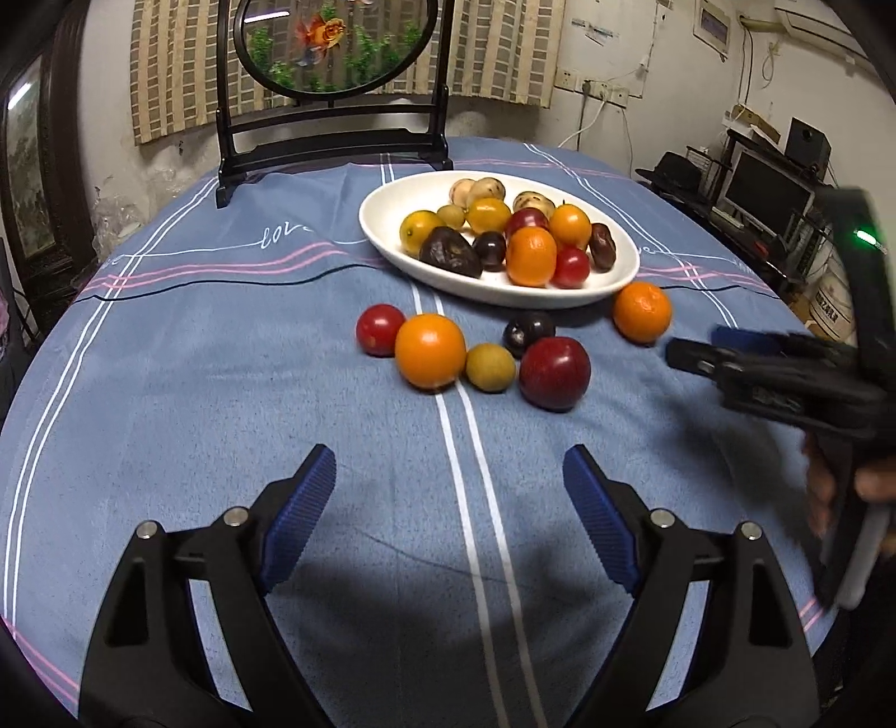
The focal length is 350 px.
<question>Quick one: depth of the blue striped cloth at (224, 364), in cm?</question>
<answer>18 centimeters</answer>
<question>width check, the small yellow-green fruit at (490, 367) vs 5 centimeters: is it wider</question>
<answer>no</answer>
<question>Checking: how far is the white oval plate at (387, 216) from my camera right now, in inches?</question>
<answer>12 inches</answer>
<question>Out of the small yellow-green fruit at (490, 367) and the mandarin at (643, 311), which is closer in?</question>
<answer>the small yellow-green fruit</answer>
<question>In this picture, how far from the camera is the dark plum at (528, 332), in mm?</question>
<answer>199 millimeters</answer>
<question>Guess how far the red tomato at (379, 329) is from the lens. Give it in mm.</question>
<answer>188 millimeters</answer>
